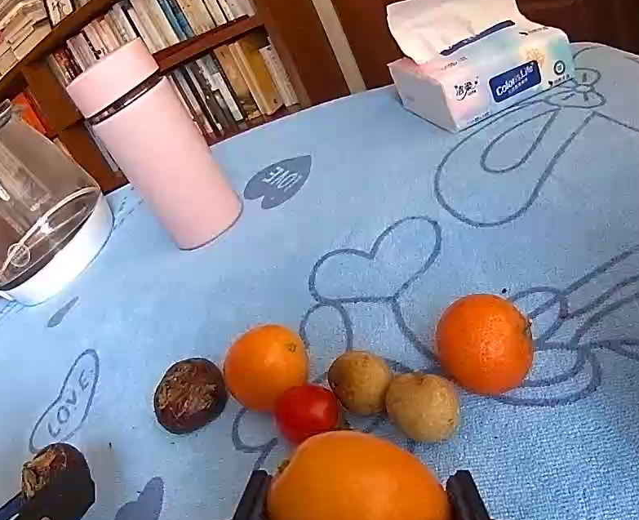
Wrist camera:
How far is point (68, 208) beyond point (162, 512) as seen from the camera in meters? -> 0.254 m
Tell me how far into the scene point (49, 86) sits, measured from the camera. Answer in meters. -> 1.368 m
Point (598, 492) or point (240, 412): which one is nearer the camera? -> point (598, 492)
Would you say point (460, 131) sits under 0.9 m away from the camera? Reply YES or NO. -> YES
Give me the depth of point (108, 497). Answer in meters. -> 0.219 m
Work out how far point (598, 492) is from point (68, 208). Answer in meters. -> 0.485 m
